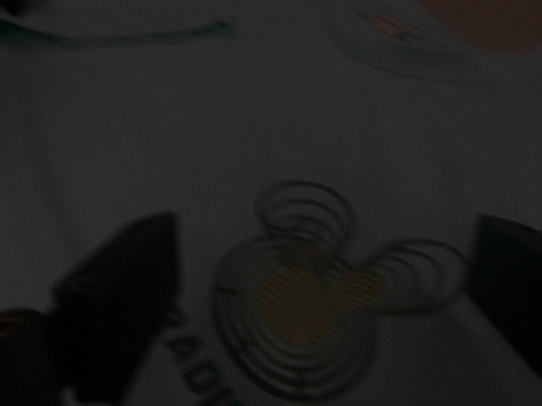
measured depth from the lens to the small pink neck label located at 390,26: 0.172 m
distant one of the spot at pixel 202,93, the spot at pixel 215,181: the spot at pixel 202,93
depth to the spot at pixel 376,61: 0.162 m
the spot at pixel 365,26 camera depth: 0.174 m
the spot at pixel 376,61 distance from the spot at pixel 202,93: 0.078 m
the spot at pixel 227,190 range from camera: 0.131 m
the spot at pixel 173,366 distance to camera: 0.101 m
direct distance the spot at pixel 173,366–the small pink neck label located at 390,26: 0.169 m
